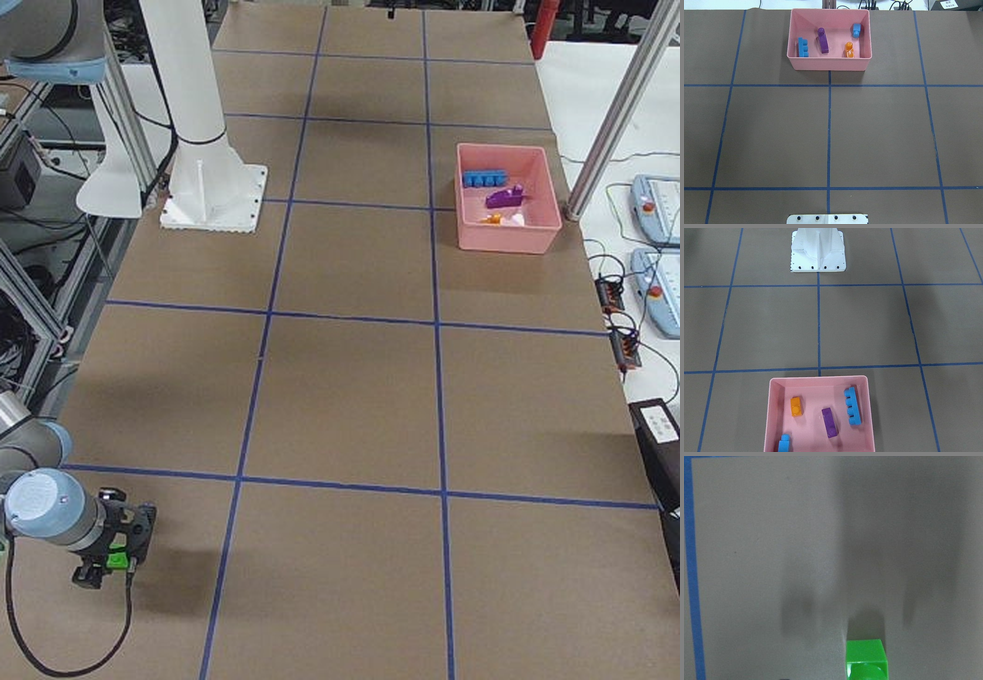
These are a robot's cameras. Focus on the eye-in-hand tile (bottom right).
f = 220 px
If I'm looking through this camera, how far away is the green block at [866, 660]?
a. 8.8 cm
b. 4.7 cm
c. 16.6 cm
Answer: c
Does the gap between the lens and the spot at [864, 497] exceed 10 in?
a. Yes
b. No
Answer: b
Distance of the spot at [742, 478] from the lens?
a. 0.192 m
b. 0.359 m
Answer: a
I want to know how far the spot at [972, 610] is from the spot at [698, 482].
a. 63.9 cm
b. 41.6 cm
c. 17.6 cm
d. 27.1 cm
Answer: d
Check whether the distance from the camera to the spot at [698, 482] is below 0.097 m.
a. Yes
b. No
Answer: b
